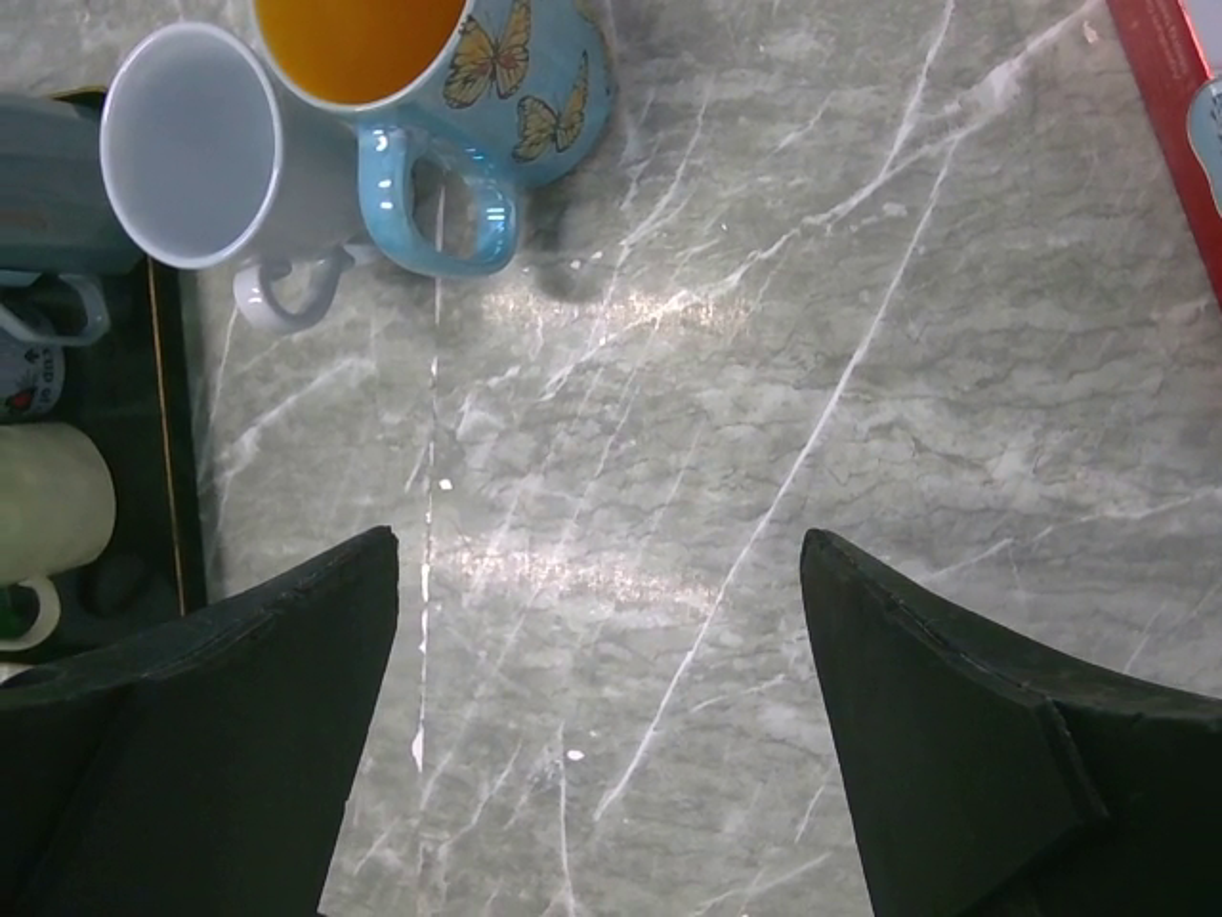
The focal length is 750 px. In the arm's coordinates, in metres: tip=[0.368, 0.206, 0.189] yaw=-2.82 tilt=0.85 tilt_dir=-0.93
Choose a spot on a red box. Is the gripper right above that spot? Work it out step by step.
Red box: at (1169, 62)
Going straight down, the gripper lands at: (757, 465)
Error right in the picture ~ 0.133 m
Error up in the picture ~ 0.134 m
Picture right, in the arm's axes = (cos(yaw), sin(yaw)) = (cos(-2.82), sin(-2.82)) = (-0.949, -0.316)
Picture up, in the arm's axes = (-sin(yaw), cos(yaw)) = (0.316, -0.949)
Move = error right * picture right + error up * picture up = 0.133 * (-0.949, -0.316) + 0.134 * (0.316, -0.949) = (-0.084, -0.169) m
New position = tip + move = (0.368, 0.206) + (-0.084, -0.169) = (0.284, 0.037) m
Distance to move = sqrt((-0.084)**2 + (-0.169)**2) = 0.189 m
Lined up (within 0.02 m)? 0.189 >= 0.02, so no
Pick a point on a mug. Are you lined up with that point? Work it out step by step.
Mug: at (222, 170)
Going straight down, the gripper lands at: (757, 465)
Error right in the picture ~ -0.210 m
Error up in the picture ~ 0.123 m
Picture right, in the arm's axes = (cos(yaw), sin(yaw)) = (cos(-2.82), sin(-2.82)) = (-0.949, -0.316)
Picture up, in the arm's axes = (-sin(yaw), cos(yaw)) = (0.316, -0.949)
Move = error right * picture right + error up * picture up = -0.210 * (-0.949, -0.316) + 0.123 * (0.316, -0.949) = (0.238, -0.050) m
New position = tip + move = (0.368, 0.206) + (0.238, -0.050) = (0.606, 0.156) m
Distance to move = sqrt(0.238**2 + (-0.050)**2) = 0.243 m
Lined up (within 0.02 m)? 0.243 >= 0.02, so no
